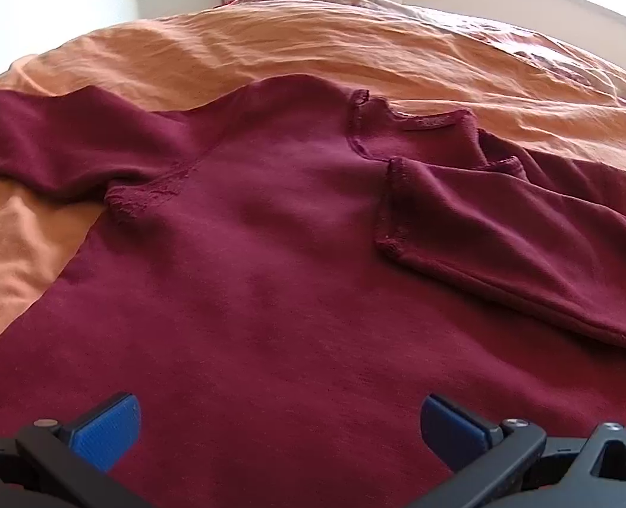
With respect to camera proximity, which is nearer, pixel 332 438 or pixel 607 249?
pixel 332 438

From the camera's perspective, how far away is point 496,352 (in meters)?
0.217

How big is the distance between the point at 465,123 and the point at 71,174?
31.8 cm

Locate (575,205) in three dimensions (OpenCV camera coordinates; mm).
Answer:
(189, -39, 279)

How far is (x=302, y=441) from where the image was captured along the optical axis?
7.20 inches

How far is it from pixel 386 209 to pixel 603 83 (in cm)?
56.0

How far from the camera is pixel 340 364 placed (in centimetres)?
21.1

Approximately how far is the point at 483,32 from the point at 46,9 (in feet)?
5.236

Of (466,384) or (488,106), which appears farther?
(488,106)

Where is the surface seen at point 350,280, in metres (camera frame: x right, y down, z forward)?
(0.021, 0.014, 0.248)

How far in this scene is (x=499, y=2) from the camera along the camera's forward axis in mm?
1944

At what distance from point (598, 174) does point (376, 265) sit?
21.7cm

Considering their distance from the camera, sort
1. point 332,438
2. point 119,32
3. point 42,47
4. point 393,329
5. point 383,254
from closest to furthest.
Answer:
1. point 332,438
2. point 393,329
3. point 383,254
4. point 119,32
5. point 42,47

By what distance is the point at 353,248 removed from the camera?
0.263 m

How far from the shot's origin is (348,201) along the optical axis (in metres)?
0.289

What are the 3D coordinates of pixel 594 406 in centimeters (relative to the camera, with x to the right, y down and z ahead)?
(15.3, 7.7, 19.3)

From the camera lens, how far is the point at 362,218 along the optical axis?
0.915 ft

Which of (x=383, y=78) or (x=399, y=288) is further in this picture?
(x=383, y=78)

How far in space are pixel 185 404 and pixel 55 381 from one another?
0.240 ft

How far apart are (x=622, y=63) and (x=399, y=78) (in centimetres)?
231.7

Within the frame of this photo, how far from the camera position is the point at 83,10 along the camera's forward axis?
5.076 feet

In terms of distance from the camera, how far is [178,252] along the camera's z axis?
264 mm

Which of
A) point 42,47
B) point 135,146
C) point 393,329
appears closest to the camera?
point 393,329
